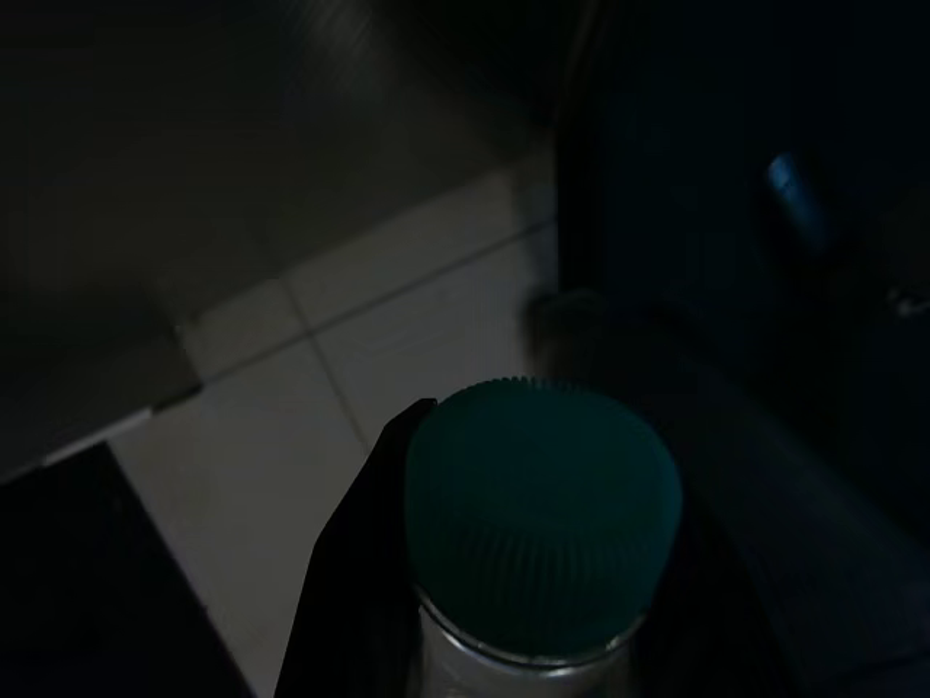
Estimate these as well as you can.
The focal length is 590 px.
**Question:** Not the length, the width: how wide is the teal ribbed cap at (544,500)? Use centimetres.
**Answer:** 3.1 centimetres.

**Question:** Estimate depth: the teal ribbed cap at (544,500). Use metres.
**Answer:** 0.065 metres.

